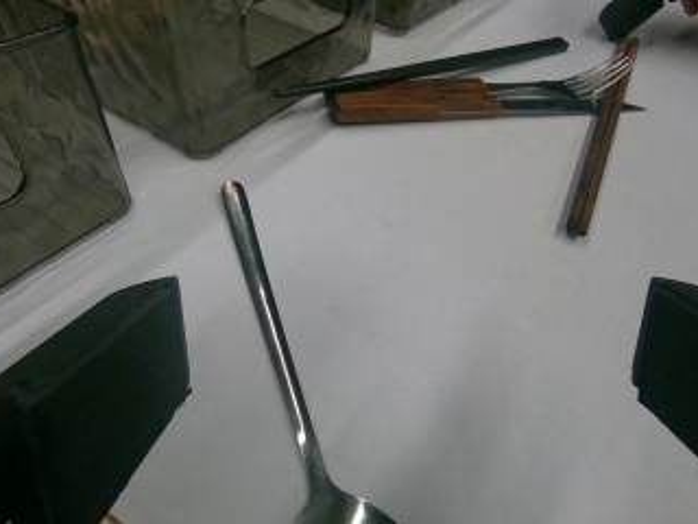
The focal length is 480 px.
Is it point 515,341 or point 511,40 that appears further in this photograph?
point 511,40

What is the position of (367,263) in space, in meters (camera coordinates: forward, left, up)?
(0.194, -0.008, 0.000)

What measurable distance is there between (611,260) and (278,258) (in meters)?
0.146

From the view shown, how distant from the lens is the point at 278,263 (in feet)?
0.624

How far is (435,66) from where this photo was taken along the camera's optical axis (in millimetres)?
283

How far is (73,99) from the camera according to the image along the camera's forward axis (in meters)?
0.158

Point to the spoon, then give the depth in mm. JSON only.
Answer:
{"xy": [269, 328], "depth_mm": 170}

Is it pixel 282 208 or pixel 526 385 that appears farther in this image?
pixel 282 208

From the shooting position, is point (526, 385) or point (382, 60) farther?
point (382, 60)

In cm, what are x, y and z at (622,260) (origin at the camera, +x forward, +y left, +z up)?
(20.6, -12.3, 0.0)

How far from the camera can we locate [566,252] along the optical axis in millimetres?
207

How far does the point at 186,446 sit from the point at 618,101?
30.4cm

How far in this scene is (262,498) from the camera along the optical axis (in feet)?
0.438

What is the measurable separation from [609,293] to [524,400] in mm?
69

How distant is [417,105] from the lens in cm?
25.6

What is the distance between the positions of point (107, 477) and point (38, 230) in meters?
0.134

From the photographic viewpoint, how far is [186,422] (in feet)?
0.479

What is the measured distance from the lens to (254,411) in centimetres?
15.0
